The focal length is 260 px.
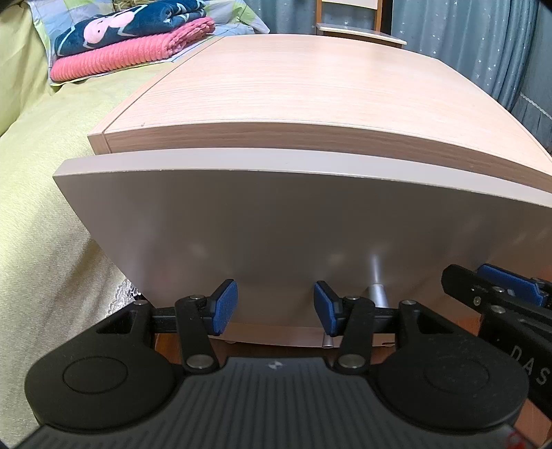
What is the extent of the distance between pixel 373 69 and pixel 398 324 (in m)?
0.23

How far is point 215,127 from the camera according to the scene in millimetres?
130

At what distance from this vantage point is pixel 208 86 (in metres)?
0.17

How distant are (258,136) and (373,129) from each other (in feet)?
0.20

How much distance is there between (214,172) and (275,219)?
0.03 meters

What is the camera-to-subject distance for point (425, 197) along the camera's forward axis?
0.09m

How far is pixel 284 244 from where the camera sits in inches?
4.82

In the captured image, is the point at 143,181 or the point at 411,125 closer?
the point at 143,181

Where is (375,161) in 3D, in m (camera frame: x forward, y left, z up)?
(0.094, -0.039, 0.025)

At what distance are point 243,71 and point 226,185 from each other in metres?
0.15

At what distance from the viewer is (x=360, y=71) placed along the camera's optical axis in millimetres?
195

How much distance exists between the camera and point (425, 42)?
3.577ft

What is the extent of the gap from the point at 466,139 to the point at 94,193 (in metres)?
0.22

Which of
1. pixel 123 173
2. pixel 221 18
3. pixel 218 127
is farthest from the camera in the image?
pixel 221 18

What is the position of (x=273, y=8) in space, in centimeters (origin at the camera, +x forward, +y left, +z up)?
(109.4, 2.4, 124.5)

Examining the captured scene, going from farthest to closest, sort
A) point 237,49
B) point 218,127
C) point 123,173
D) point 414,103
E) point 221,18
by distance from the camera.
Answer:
point 221,18
point 237,49
point 414,103
point 218,127
point 123,173

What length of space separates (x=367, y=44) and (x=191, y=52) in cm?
26.5

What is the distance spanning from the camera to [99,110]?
32.6 centimetres

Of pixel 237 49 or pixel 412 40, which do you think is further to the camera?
pixel 412 40

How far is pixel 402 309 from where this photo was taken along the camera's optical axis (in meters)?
0.09

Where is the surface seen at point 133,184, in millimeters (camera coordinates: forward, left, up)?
(100, 63, 18)

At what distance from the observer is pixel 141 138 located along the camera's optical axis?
135 millimetres
